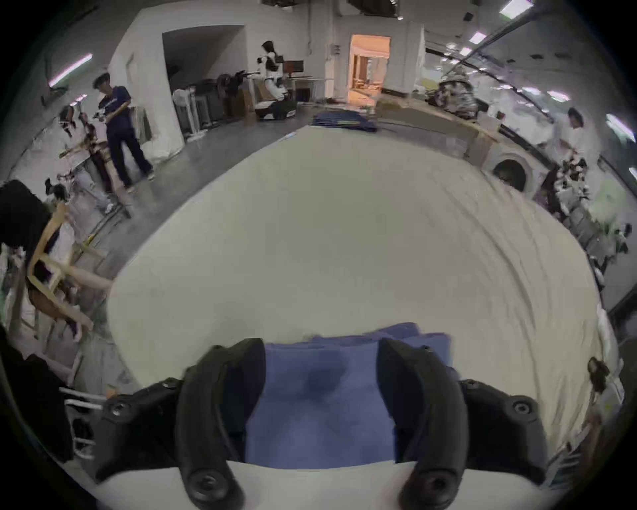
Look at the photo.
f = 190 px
Operator: Tell me the distance between the camera and the surface at (330, 142). (in mm) Answer in JSON.
Robot: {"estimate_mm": 545}
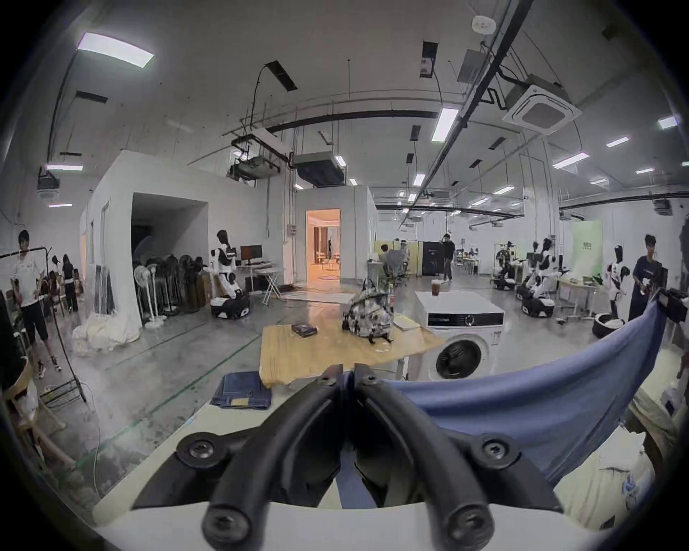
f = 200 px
Operator: Tell me the distance between the camera and the surface at (239, 359). (in mm) Answer in JSON.
Robot: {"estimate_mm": 2055}
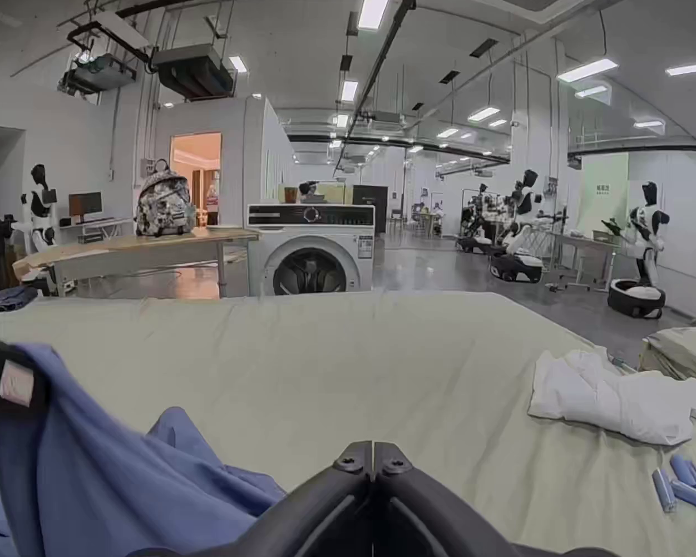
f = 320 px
Operator: Tell me the distance between the camera and the surface at (639, 339). (in mm) Answer in JSON.
Robot: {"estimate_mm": 2033}
